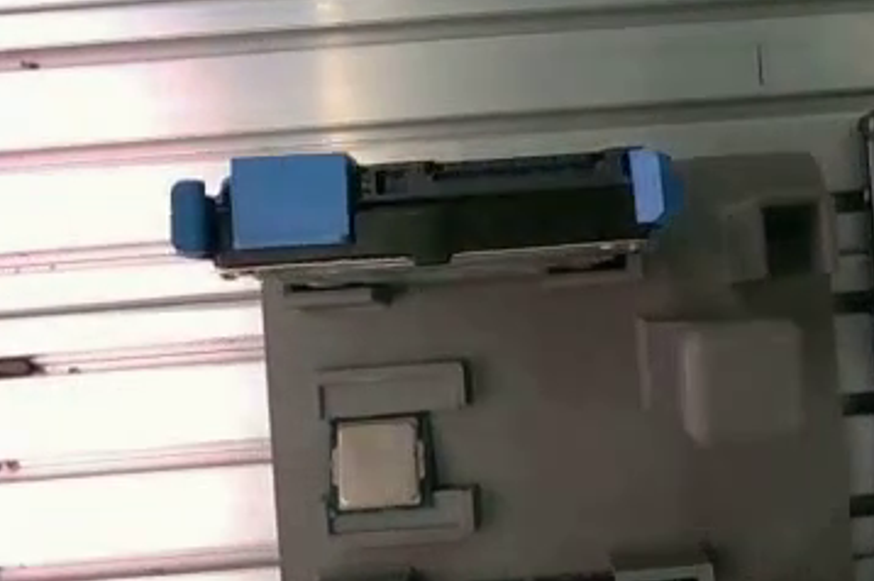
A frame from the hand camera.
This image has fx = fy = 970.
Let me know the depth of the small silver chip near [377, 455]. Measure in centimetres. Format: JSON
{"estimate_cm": 35.8}
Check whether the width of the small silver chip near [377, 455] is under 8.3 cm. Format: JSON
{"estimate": true}
